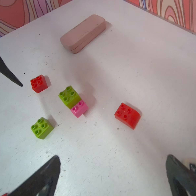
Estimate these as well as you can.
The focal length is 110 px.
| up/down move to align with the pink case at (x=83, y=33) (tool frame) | 104 millimetres up. |
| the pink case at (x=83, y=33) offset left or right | 104 millimetres to the left. |
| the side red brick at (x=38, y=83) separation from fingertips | 299 millimetres. |
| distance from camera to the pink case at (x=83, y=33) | 363 millimetres. |
